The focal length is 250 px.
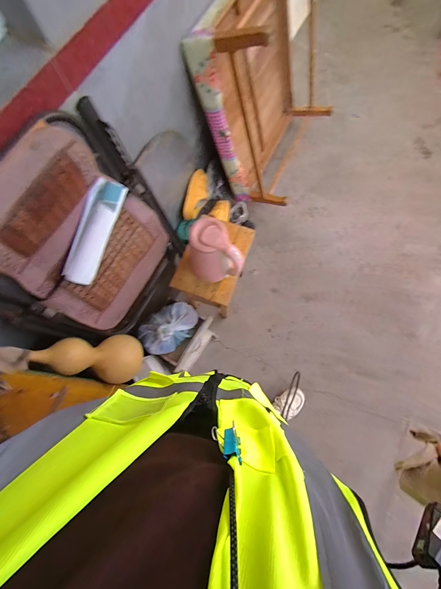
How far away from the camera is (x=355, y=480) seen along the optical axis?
1.101 metres

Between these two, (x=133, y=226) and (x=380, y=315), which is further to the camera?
(x=380, y=315)

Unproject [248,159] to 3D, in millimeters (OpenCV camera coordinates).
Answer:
(162, -768, 1426)

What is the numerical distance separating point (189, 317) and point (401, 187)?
1.618m

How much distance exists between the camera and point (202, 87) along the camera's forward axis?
0.959m

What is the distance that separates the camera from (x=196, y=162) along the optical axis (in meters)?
1.346

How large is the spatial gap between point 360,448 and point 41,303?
1.422m

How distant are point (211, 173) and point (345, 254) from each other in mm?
917

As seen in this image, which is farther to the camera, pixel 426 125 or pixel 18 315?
pixel 426 125

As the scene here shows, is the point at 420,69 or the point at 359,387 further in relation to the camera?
the point at 420,69

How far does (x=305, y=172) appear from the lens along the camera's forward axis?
1.611 metres

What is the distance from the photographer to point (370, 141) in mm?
1761

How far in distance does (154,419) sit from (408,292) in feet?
5.303

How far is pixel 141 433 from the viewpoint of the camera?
26.1cm

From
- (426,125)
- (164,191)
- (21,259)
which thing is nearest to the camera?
(21,259)

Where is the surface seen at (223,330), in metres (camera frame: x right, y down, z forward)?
(0.016, 0.197, 1.351)

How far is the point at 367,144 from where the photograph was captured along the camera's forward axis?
5.805ft

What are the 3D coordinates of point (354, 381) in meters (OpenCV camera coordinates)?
(0.686, 0.441, 1.273)

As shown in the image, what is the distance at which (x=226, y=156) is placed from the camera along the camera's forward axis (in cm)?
124.8

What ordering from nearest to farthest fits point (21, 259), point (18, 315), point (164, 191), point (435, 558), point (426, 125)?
point (435, 558) → point (21, 259) → point (18, 315) → point (164, 191) → point (426, 125)

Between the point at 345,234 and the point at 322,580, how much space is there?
1.594 metres

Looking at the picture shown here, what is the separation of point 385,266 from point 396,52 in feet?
5.286

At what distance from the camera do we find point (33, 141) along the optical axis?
20.37 inches
